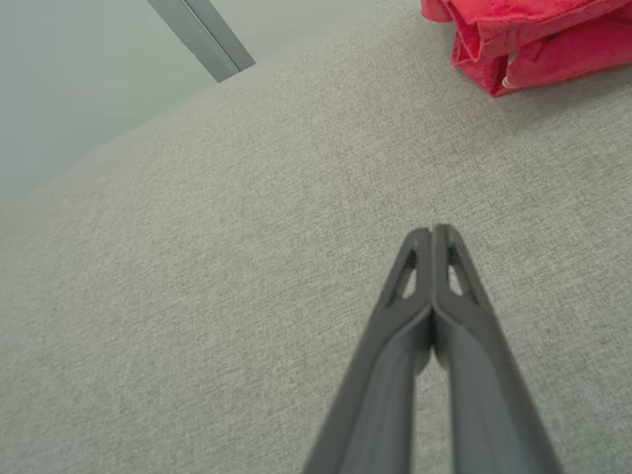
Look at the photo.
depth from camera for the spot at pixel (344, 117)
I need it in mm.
That's 257 mm.
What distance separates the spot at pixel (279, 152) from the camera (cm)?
I'd estimate 27.3 cm.
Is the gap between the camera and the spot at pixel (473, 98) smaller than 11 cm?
no
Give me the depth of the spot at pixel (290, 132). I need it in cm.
I'd estimate 27.8 cm.
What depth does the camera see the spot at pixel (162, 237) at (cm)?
28.9 cm or so.
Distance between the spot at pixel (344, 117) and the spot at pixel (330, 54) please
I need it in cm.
8.6 cm
